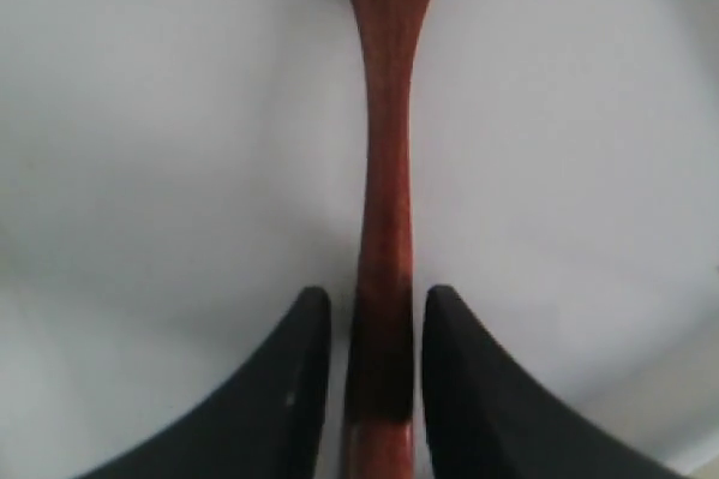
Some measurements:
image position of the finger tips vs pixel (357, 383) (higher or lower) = higher
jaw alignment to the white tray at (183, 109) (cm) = 4 left / 4 up
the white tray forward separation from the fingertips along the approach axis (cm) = 3
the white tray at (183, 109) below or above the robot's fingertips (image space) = above
